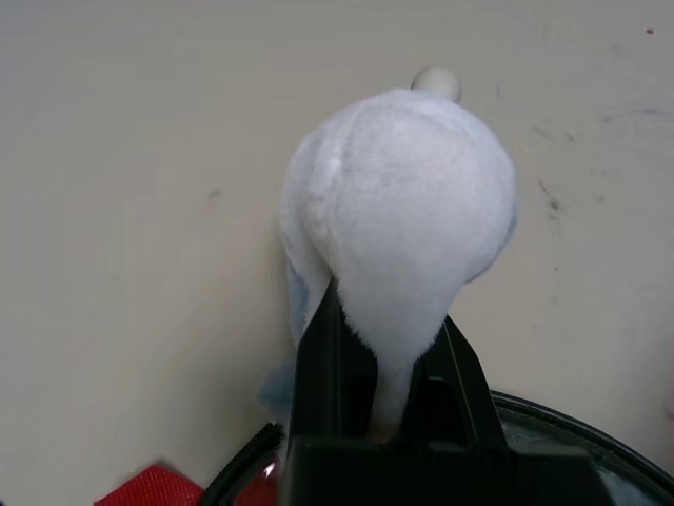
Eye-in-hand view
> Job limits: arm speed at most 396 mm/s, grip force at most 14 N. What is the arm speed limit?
The arm speed limit is 396 mm/s.
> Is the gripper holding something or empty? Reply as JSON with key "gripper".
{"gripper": "holding something"}
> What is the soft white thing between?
It is between the black jaws of the gripper.
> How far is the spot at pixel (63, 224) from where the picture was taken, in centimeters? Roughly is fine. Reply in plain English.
20 centimeters.
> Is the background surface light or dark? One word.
Light
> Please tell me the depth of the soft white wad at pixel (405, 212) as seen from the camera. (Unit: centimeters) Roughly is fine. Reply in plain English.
Its depth is about 10 centimeters.
